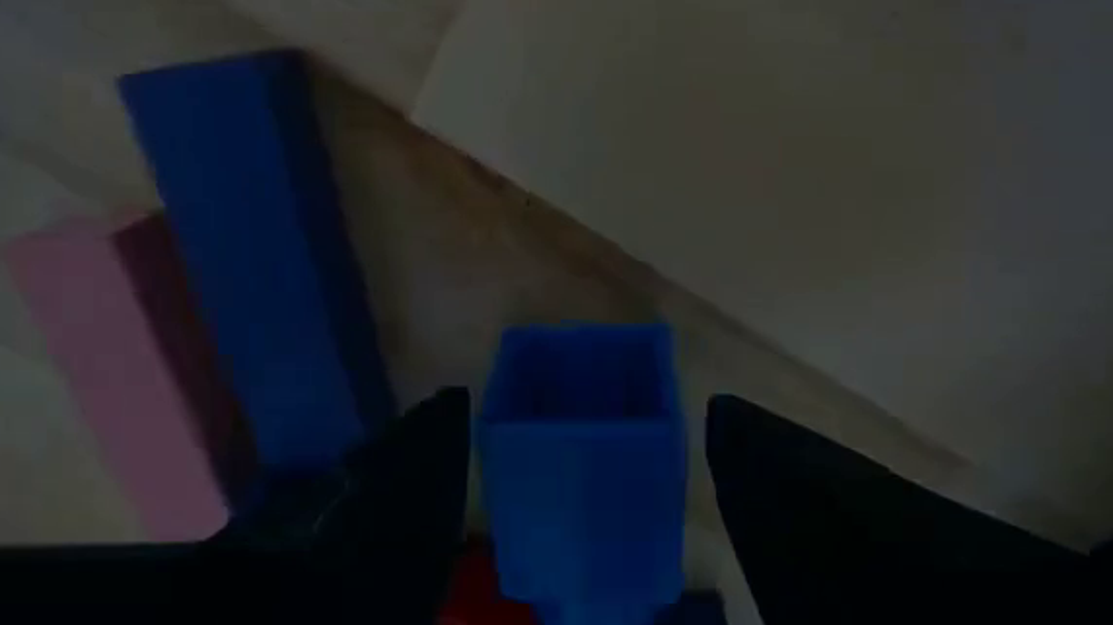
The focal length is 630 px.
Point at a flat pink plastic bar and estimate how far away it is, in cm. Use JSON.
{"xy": [102, 370], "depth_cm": 12.0}
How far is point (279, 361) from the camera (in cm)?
11.2
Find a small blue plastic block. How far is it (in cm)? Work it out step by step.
Location: (576, 444)
Edge pixels: (483, 486), (685, 486)
Span in pixels = 685 − 483 = 202 px
Physical span ≈ 3.3 cm
Distance from the camera = focal length × physical span ÷ span in pixels = 630 × 3.3 ÷ 202 = 10.3 cm
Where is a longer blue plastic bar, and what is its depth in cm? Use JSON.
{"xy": [257, 259], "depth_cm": 10.5}
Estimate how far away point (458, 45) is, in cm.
10.0
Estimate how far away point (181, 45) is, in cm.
10.5
